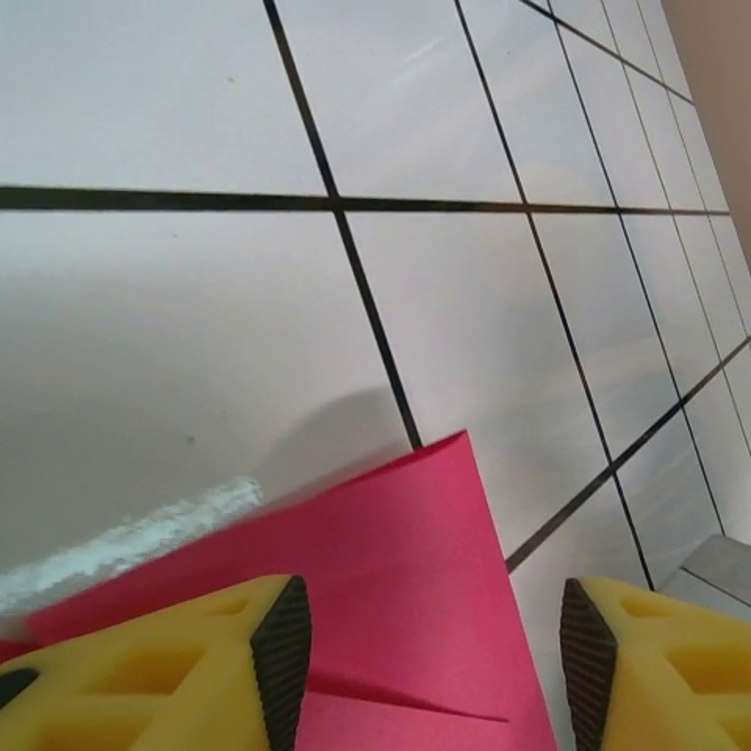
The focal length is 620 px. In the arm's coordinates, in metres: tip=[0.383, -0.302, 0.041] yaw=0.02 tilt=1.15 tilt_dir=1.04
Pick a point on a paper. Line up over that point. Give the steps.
Paper: at (395, 551)
Spot straight below the gripper: (309, 613)
Gap right in the image ~ 0.020 m
Gap up in the image ~ 0.014 m
Image right, in the arm's axes = (cos(yaw), sin(yaw)) = (cos(0.02), sin(0.02)) = (1.000, 0.020)
Image up, in the arm's axes = (-sin(yaw), cos(yaw)) = (-0.020, 1.000)
Move = gap right * image right + gap up * image up = 0.020 * (1.000, 0.020) + 0.014 * (-0.020, 1.000) = (0.020, 0.014) m
Goal = tip + move = (0.383, -0.302) + (0.020, 0.014) = (0.403, -0.288) m
Length of the move = sqrt(0.020**2 + 0.014**2) = 0.024 m
Lined up already (within 0.02 m)? 0.024 >= 0.02, so no
